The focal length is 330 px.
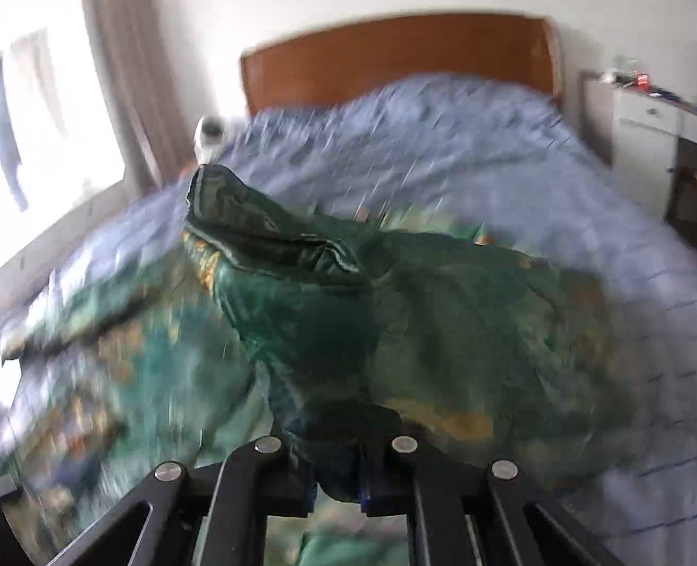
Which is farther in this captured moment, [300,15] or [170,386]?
[300,15]

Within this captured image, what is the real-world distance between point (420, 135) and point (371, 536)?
1180mm

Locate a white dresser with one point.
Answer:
(653, 124)

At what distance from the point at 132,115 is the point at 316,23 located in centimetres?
142.1

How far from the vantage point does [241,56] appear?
1.646 m

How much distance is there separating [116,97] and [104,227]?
163.7cm

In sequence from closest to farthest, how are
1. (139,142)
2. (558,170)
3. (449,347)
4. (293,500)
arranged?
(293,500)
(449,347)
(558,170)
(139,142)

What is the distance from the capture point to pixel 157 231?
668 millimetres

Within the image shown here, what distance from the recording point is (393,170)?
752mm

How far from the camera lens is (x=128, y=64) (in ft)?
5.076

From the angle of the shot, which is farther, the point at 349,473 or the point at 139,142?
the point at 139,142

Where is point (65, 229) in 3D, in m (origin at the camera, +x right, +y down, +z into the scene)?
(-1.792, -0.364, 1.471)

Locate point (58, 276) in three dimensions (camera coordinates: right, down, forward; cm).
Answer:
(-75.9, -2.5, 60.1)

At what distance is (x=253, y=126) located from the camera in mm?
1480

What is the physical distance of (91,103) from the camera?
1578mm

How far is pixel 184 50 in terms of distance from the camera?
1.764 metres

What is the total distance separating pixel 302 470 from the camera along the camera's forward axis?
2.78 inches

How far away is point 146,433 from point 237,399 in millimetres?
95
